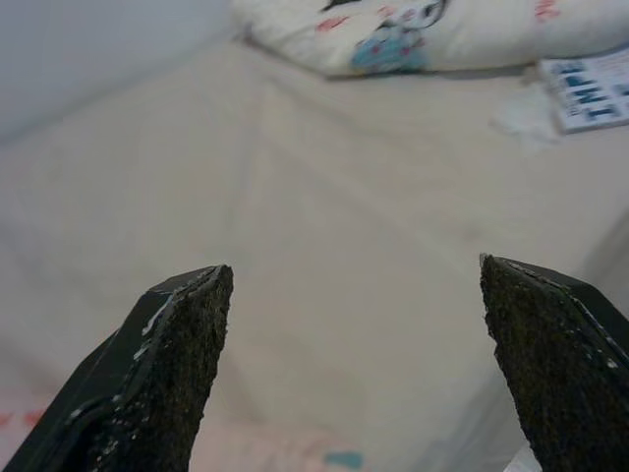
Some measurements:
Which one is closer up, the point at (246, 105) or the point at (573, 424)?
The point at (573, 424).
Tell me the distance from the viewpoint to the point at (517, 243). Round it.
48 centimeters.
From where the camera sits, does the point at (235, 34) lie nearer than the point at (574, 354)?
No.
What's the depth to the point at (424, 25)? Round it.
63 centimeters.
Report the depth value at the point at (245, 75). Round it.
81 centimeters.
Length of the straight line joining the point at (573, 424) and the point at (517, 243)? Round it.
46 centimeters.
